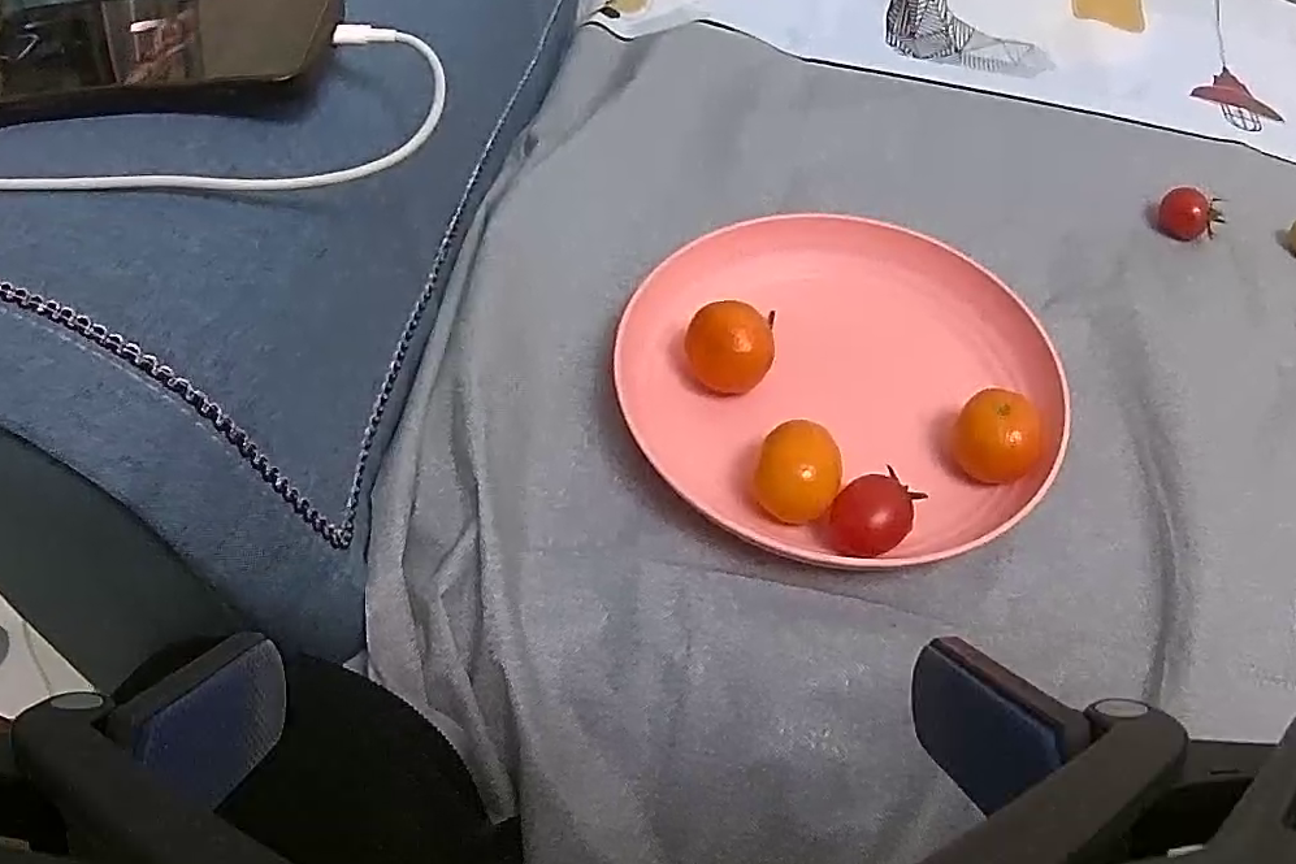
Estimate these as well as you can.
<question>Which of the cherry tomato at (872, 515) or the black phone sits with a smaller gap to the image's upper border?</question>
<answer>the black phone</answer>
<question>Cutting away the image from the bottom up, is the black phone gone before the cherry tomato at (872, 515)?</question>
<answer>no</answer>
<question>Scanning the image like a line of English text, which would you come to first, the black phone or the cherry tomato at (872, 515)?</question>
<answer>the black phone</answer>
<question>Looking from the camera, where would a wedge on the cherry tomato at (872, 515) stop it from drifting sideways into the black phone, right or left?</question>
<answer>left</answer>
